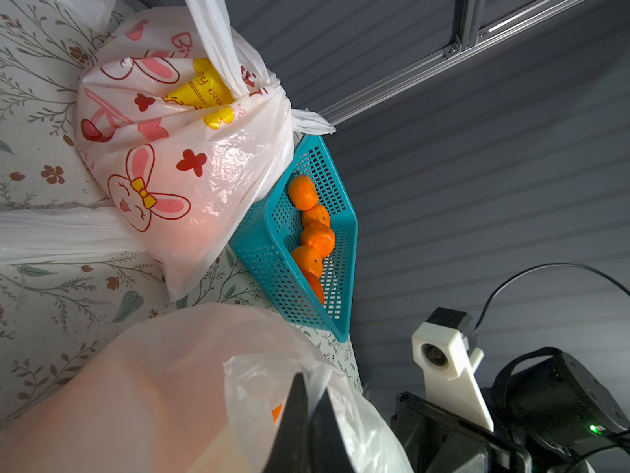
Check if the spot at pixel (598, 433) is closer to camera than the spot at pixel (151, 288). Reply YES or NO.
YES
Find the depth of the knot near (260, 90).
9.9 inches
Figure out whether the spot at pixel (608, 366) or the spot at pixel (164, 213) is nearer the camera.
The spot at pixel (164, 213)
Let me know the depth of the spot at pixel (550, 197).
23.2 inches
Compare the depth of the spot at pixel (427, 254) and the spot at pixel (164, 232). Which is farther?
The spot at pixel (427, 254)
